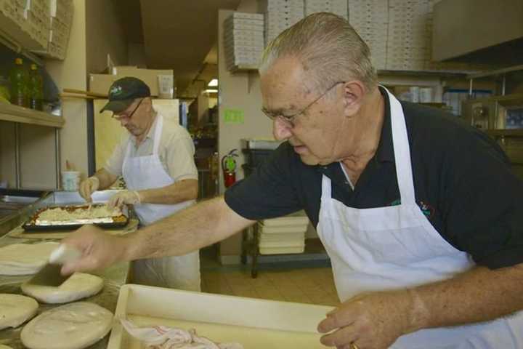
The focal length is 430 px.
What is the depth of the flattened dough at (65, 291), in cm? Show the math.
Edge pixels: (24, 294), (104, 280)
Actual size ≈ 24.0 cm
Apparent size = √((104 − 24)² + (294 − 280)²) = 81 px
Depth = focal length × actual size / apparent size = 430 × 24.0 / 81 = 127.4 cm
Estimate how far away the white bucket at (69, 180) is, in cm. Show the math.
Edge pixels: (71, 170), (71, 191)
Actual size ≈ 15.2 cm
Apparent size = 191 − 170 = 21 px
Depth = focal length × actual size / apparent size = 430 × 15.2 / 21 = 311.2 cm
